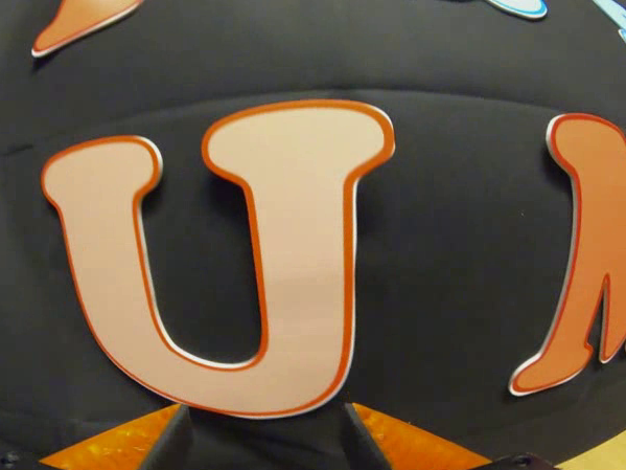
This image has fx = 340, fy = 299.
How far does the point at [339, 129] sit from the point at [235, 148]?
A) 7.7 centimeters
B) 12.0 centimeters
A
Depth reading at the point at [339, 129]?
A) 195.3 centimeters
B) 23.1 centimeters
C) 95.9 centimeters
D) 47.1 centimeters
B
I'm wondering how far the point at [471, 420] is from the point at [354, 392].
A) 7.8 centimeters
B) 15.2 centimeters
B
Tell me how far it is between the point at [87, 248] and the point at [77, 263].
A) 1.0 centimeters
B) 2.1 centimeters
B
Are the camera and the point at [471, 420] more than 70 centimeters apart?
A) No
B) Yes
A
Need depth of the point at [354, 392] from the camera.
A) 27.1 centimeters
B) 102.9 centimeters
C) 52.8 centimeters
A
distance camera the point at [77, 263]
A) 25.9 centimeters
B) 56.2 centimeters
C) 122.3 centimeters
A
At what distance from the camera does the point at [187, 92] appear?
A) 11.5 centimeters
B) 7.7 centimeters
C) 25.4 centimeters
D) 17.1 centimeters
C
